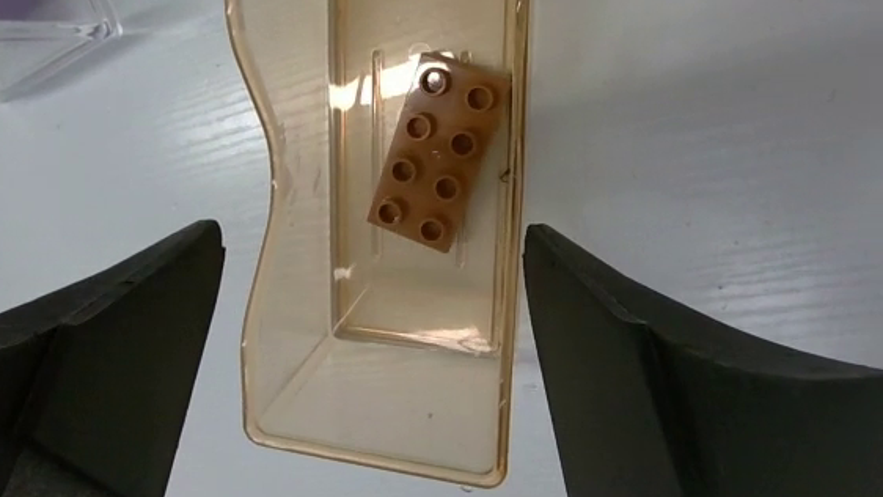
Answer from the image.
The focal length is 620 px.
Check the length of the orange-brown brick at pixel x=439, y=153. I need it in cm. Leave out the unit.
6.4
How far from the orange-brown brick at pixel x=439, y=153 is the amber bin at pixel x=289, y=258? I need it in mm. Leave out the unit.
80
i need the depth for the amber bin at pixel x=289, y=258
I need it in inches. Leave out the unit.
9.7
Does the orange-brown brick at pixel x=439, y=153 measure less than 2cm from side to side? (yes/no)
No
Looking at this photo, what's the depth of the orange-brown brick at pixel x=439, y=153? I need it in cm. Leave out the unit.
20.9
